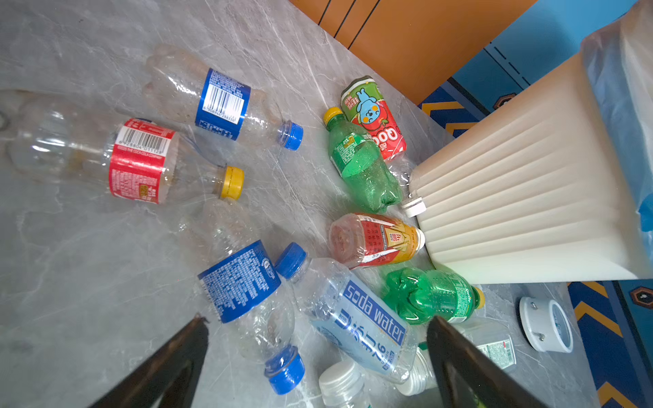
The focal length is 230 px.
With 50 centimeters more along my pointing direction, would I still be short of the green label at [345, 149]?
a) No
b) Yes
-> a
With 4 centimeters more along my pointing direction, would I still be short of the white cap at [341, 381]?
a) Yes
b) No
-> a
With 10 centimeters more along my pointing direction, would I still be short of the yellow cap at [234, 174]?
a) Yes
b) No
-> a
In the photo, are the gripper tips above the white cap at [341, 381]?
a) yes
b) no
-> a
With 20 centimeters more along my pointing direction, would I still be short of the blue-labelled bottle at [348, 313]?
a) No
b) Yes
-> a
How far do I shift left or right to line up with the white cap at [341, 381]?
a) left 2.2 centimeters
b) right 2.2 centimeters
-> b
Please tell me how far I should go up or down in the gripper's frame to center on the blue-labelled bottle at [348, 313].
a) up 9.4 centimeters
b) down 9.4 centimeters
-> b
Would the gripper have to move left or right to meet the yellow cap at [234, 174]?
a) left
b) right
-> a
